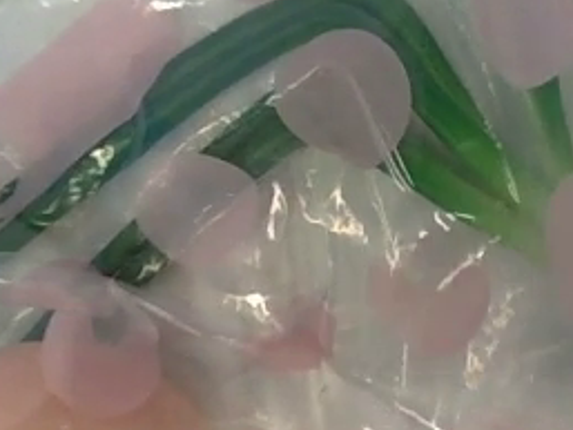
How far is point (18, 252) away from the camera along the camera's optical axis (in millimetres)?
204

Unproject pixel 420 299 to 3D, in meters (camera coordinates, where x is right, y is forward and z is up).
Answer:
(0.026, 0.172, -0.017)

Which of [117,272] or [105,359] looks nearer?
[105,359]

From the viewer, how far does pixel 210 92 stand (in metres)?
0.18

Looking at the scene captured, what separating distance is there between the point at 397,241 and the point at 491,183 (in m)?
0.02

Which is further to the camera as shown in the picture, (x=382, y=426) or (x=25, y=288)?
(x=25, y=288)

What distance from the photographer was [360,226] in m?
0.17

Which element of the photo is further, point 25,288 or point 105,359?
point 25,288

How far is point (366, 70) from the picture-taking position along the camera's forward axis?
170mm

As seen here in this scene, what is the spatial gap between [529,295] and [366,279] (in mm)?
31

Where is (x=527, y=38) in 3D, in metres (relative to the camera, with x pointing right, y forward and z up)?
(0.043, 0.164, 0.031)

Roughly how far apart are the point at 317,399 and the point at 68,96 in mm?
88

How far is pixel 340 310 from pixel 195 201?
1.48 inches

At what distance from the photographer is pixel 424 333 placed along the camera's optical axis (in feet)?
0.56

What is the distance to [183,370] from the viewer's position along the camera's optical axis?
0.593 ft

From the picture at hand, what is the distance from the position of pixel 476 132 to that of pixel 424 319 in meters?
0.04

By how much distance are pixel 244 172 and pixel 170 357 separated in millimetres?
41

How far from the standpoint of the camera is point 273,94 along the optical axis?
17.6cm

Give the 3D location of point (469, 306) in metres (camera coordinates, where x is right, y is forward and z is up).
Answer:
(0.035, 0.169, -0.018)

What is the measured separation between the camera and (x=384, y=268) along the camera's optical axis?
173 millimetres

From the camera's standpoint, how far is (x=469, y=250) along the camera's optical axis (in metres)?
0.17
